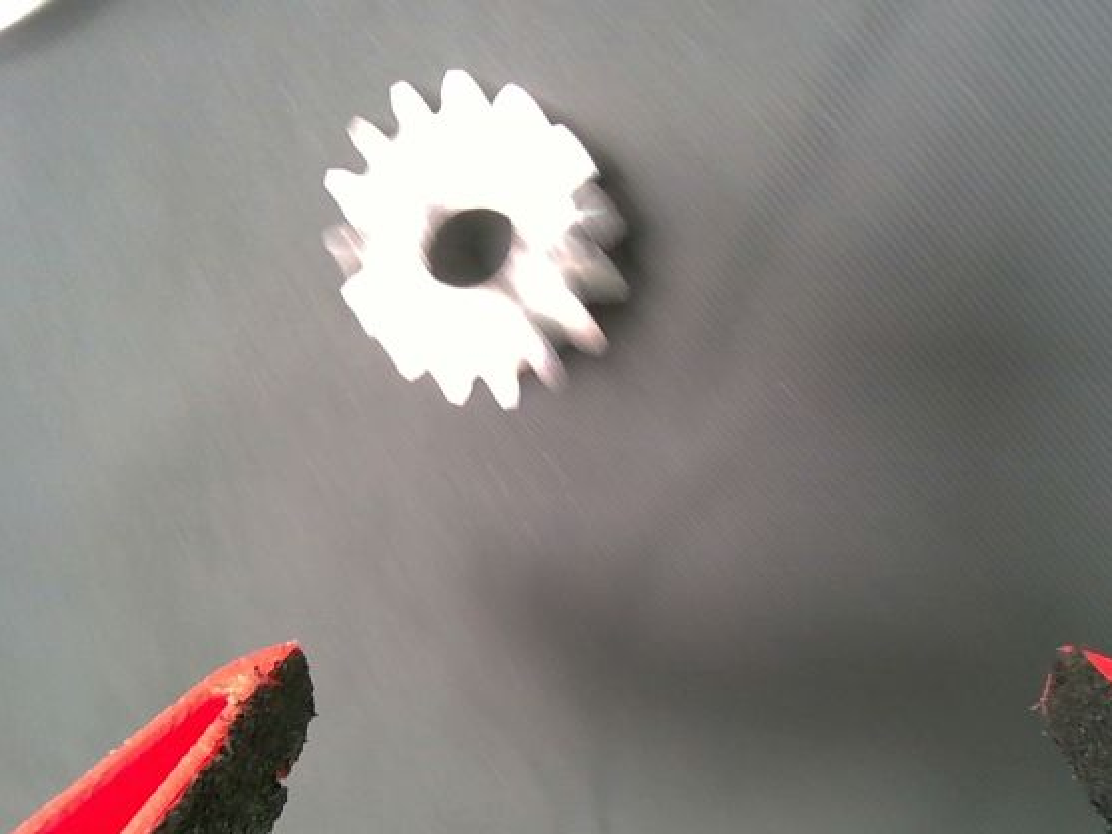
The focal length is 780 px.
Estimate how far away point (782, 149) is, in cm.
11.9
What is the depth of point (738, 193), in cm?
12.2
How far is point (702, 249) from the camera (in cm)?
12.6
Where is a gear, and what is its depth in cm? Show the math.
Pixel: (475, 165)
Edge pixels: (359, 318), (586, 153)
Size in the image = sqrt((586 - 359)**2 + (318 - 153)**2) = 281 px
Physical size ~ 4.2 cm
Depth = focal length * physical size / size in the image = 780 * 4.2 / 281 = 11.7 cm
